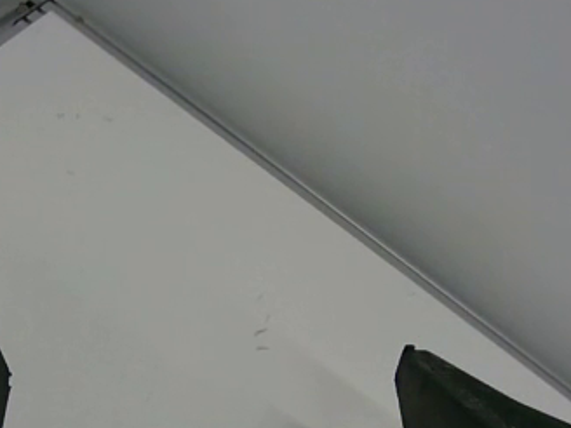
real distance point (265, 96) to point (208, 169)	16.4 cm.
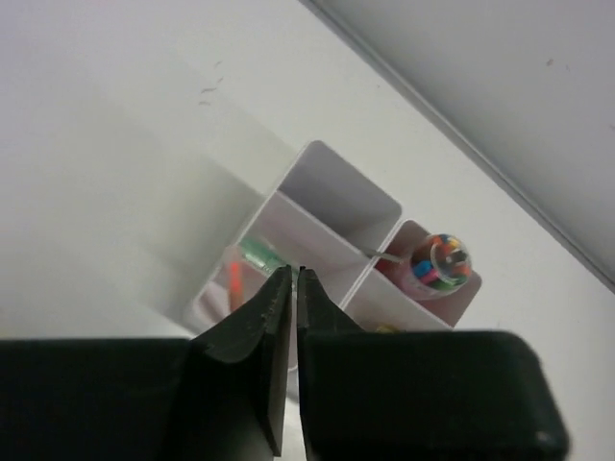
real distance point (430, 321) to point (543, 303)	35.9 cm.
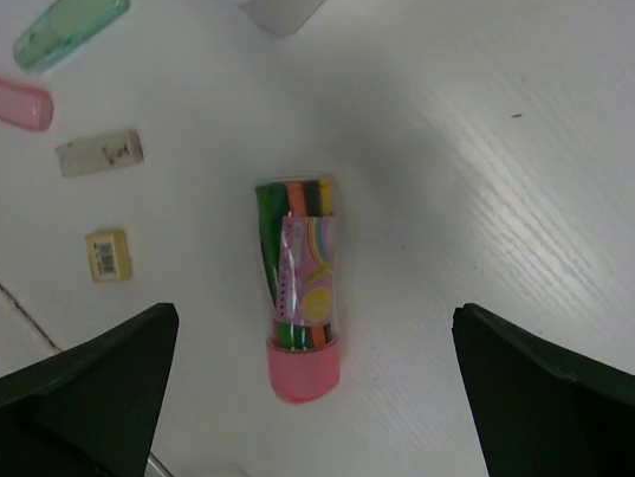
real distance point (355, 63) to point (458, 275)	13.2 cm.
